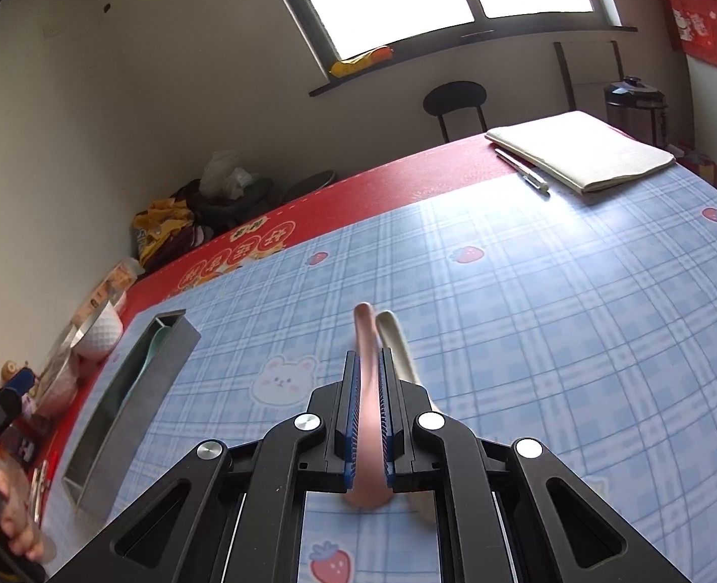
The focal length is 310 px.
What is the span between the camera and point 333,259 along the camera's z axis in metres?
0.349

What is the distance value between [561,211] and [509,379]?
0.602 feet

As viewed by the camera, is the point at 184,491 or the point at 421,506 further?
the point at 421,506

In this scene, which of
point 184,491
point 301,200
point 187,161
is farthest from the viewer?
point 187,161

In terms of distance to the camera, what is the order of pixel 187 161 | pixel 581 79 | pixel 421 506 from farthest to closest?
pixel 187 161 → pixel 581 79 → pixel 421 506

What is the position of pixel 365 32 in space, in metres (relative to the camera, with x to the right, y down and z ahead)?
(0.022, -1.080, 0.969)

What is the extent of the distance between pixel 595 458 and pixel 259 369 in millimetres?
258

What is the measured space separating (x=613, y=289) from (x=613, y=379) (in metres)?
0.071

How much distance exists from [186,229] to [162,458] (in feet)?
2.895

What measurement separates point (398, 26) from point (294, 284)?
49.67 inches

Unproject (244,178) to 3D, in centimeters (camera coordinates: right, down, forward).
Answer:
(-42.8, -42.2, 106.1)

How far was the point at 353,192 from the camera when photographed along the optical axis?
0.486 meters

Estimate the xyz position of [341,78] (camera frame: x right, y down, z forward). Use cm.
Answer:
(-7.0, -81.6, 99.5)

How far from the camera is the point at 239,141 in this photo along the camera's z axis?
1176 mm

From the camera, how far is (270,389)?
23.7cm

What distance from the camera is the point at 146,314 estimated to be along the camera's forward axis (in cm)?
53.1

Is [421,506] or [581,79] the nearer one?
[421,506]

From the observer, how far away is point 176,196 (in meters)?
1.082

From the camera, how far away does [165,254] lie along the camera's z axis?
0.859 m

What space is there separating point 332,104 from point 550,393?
1.237 m

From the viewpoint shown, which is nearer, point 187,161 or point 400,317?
point 400,317

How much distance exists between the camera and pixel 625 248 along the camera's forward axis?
0.176 m

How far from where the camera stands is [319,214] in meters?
0.477
